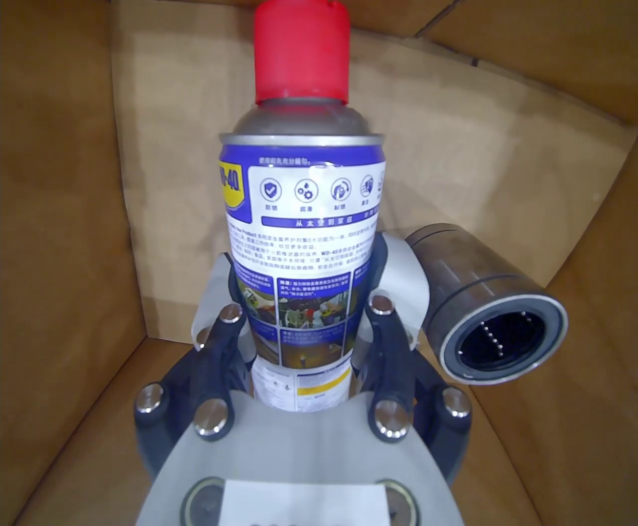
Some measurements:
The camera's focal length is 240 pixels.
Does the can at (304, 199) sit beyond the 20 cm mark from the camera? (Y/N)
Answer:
N
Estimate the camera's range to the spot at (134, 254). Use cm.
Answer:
Seen from the camera, the spot at (134, 254) lies at a depth of 14.7 cm.
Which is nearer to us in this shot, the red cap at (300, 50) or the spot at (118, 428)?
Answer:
Of the two, the red cap at (300, 50) and the spot at (118, 428), the one nearest the camera is the red cap at (300, 50).
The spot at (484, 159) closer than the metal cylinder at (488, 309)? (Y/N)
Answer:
N
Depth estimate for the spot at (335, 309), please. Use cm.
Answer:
The spot at (335, 309) appears at a camera distance of 9.1 cm.
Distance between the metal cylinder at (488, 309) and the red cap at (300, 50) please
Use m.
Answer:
The red cap at (300, 50) lies at a distance from the metal cylinder at (488, 309) of about 0.103 m.
